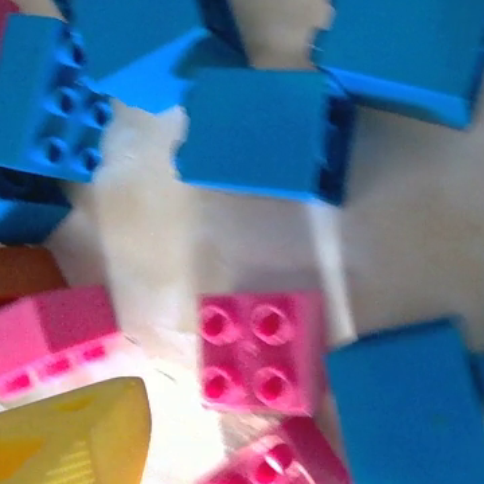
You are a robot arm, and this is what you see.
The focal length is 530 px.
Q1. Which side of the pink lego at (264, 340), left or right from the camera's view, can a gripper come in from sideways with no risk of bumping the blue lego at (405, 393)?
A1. left

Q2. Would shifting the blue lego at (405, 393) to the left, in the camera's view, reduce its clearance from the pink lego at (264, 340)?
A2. yes

